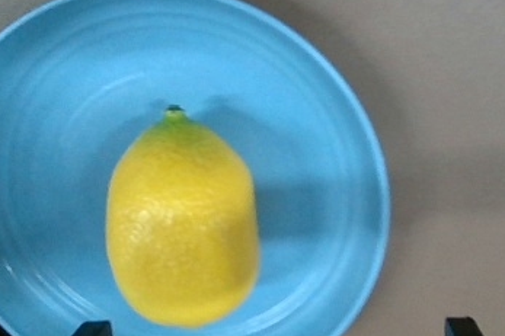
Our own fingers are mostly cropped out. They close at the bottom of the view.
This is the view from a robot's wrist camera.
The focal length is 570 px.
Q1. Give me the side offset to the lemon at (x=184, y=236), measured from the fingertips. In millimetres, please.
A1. left by 37

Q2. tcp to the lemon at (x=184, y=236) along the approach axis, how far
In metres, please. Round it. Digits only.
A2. 0.04

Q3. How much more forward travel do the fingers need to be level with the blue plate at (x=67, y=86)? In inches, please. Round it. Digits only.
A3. 4

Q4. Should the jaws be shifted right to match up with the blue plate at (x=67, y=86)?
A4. no

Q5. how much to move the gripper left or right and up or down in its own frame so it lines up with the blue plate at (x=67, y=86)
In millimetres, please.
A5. left by 97, then up by 65

